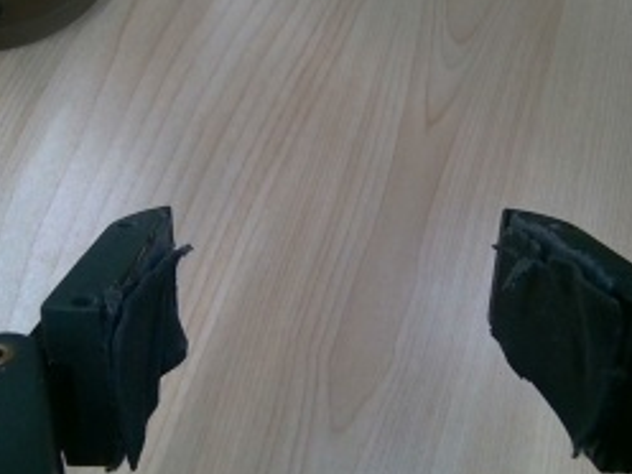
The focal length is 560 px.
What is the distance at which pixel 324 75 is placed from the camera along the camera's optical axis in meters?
0.226

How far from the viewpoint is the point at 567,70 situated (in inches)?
10.45

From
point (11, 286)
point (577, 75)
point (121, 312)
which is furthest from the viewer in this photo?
point (577, 75)

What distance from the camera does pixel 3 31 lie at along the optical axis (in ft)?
0.596

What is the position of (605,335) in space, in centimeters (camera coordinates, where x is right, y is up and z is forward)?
(4.0, -1.4, 7.9)

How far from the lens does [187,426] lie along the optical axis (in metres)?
0.172

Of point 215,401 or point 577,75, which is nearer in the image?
point 215,401

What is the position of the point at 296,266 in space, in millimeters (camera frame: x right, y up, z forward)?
(-7, -11, 198)

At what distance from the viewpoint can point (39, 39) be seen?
194 mm

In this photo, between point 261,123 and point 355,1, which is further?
point 355,1

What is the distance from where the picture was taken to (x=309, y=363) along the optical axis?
0.621ft

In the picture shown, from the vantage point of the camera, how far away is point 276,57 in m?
0.222

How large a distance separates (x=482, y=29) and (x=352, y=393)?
0.574ft

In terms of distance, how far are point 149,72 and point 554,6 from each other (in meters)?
0.198

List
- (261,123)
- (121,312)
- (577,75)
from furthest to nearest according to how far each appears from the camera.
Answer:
1. (577,75)
2. (261,123)
3. (121,312)

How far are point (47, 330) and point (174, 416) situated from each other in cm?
11.4

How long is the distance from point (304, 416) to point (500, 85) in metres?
0.167

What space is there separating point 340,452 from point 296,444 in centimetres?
1.5

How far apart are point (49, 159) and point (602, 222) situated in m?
0.223

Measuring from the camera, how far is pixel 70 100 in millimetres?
191

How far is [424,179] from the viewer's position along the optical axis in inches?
8.85

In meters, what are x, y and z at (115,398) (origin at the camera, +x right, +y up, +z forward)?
(-0.026, -0.021, 0.070)
